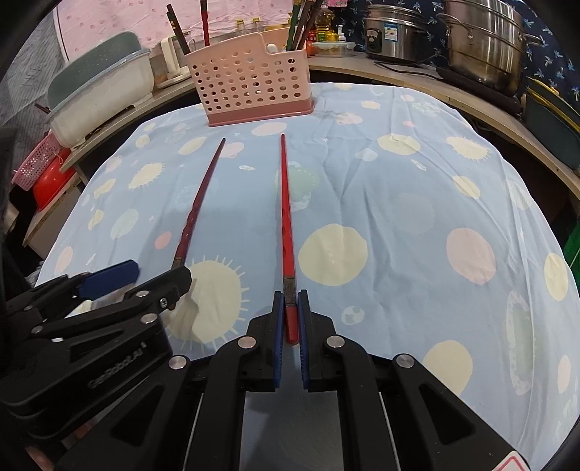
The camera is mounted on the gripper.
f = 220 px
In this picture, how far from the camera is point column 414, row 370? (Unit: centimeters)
It's 5.6 cm away.
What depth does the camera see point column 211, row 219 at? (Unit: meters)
I'd estimate 0.187 m.
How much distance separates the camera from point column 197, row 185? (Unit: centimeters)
Its depth is about 22.4 cm.
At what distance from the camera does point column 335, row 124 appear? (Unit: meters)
About 0.267 m from the camera.
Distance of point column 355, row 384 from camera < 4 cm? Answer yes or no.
no
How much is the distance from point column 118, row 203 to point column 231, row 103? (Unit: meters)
It's about 0.231 m.
